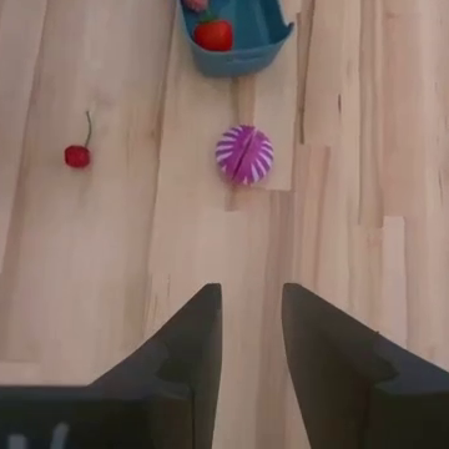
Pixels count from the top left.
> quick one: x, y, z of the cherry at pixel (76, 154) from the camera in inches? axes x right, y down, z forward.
(-5.4, -2.8, 15.2)
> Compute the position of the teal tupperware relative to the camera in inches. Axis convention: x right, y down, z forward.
(1.9, -8.5, 17.1)
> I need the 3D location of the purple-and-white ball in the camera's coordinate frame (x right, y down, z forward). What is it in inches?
(1.0, -2.7, 14.9)
